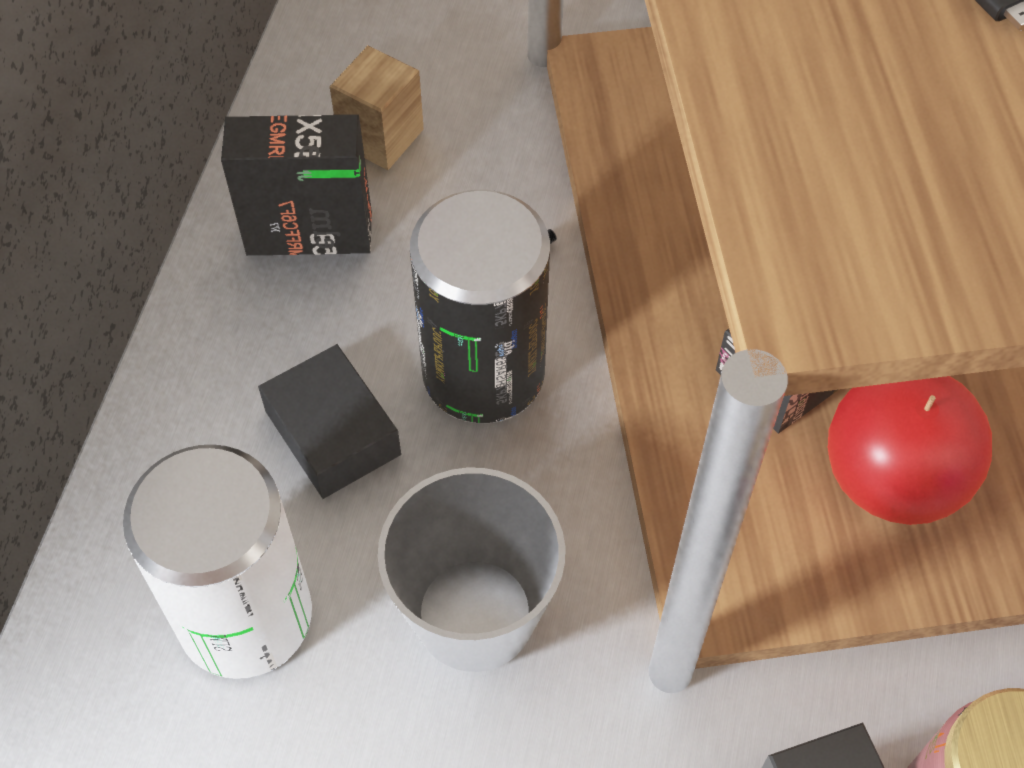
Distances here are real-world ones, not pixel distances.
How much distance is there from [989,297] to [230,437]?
423 mm

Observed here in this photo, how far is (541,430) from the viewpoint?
0.766m

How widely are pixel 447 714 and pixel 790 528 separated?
192 millimetres

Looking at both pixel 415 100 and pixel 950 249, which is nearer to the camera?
pixel 950 249

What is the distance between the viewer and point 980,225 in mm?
490

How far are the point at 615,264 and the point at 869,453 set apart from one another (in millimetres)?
194

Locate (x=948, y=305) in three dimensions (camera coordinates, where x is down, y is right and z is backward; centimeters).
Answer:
(-2.6, 14.3, -47.4)

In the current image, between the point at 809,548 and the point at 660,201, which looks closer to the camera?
the point at 809,548

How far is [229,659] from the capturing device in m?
0.669

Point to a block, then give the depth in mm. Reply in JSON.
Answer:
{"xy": [381, 103], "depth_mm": 811}

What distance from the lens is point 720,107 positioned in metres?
0.517

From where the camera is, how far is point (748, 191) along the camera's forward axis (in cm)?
49.8

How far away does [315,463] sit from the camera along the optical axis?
724mm

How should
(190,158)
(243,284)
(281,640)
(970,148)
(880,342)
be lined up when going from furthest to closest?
(190,158) → (243,284) → (281,640) → (970,148) → (880,342)

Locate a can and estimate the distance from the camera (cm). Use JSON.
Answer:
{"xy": [481, 304], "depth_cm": 66.6}

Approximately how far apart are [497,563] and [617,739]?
104 millimetres

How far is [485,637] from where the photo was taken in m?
0.627

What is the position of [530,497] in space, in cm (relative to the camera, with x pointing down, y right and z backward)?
(5.2, 0.8, -66.4)

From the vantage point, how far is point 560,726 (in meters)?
0.685
